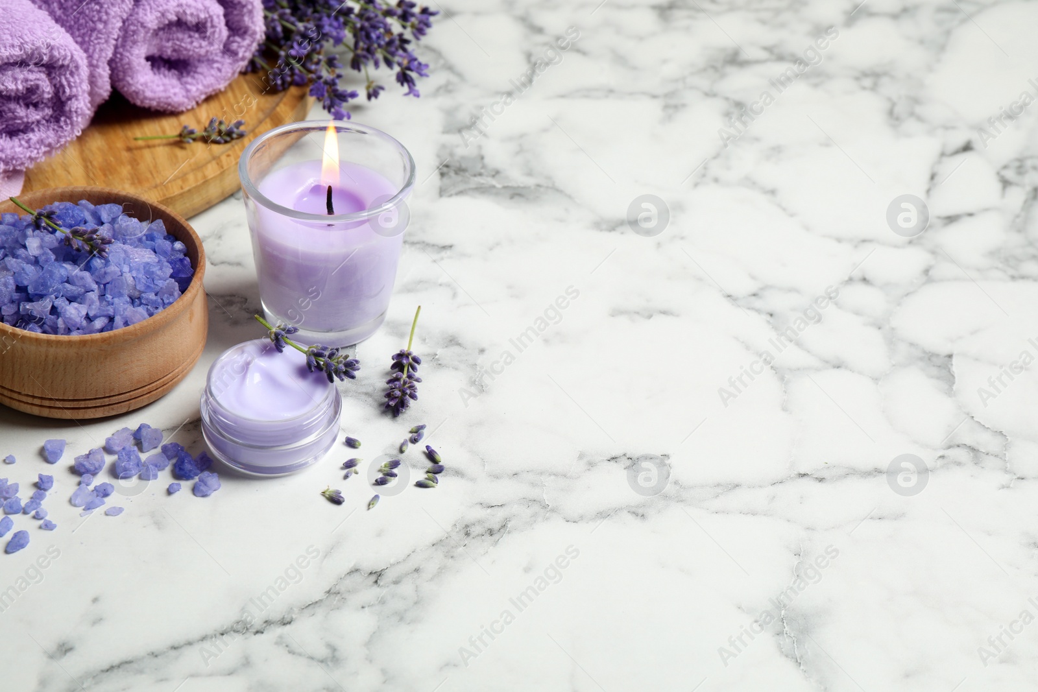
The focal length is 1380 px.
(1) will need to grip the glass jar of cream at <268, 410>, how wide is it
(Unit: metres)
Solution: 0.050 metres
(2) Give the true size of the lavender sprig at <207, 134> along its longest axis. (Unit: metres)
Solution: 0.049 metres
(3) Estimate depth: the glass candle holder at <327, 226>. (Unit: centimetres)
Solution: 52.8 centimetres
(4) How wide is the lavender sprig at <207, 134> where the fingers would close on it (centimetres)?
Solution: 1.1 centimetres
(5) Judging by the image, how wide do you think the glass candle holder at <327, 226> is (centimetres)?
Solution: 6.3 centimetres
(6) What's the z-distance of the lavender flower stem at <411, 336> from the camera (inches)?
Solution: 22.6 inches
